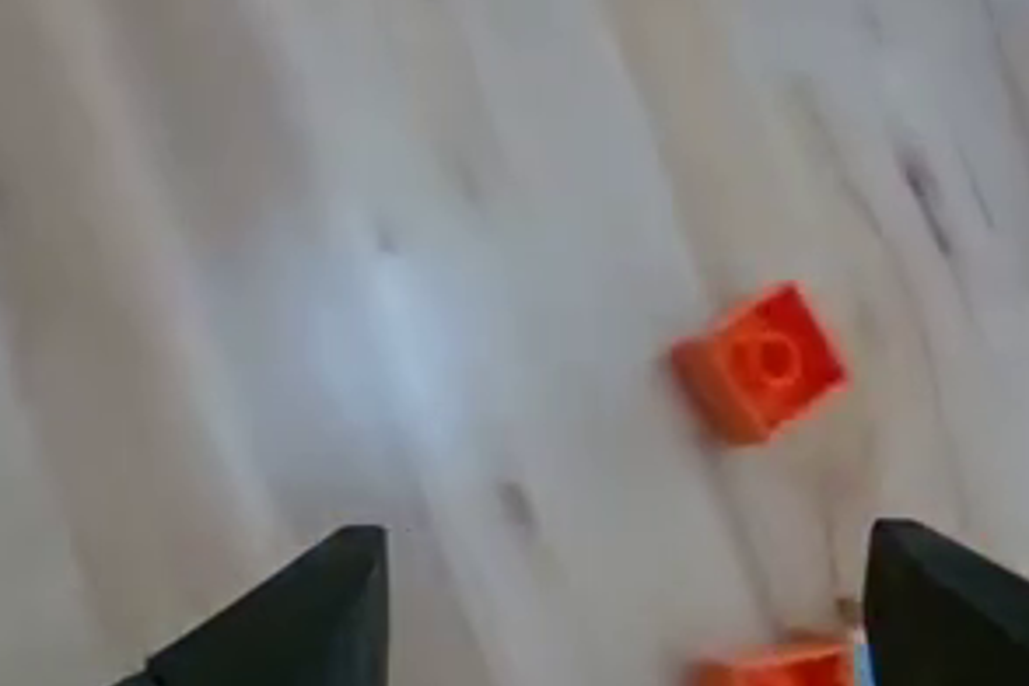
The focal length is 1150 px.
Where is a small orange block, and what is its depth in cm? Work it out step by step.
Location: (757, 365)
Edges: (697, 407), (823, 331)
Size in pixels = sqrt((823 - 697)^2 + (407 - 331)^2) = 147 px
Real size: about 3.8 cm
Depth = focal length * real size / size in pixels = 1150 * 3.8 / 147 = 29.7 cm
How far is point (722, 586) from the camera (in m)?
0.302
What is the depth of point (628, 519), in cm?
29.6
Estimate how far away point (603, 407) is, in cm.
29.8
